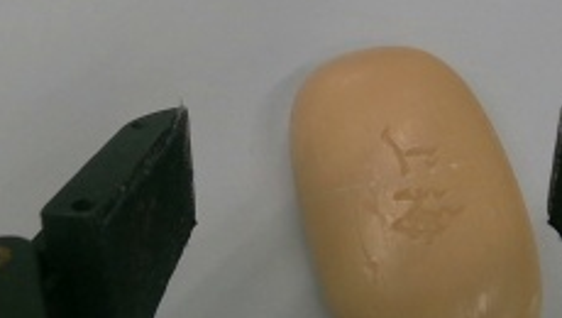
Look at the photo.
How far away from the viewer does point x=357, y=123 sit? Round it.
about 0.14 m

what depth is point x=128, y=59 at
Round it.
about 0.17 m

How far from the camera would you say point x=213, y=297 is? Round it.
about 0.15 m

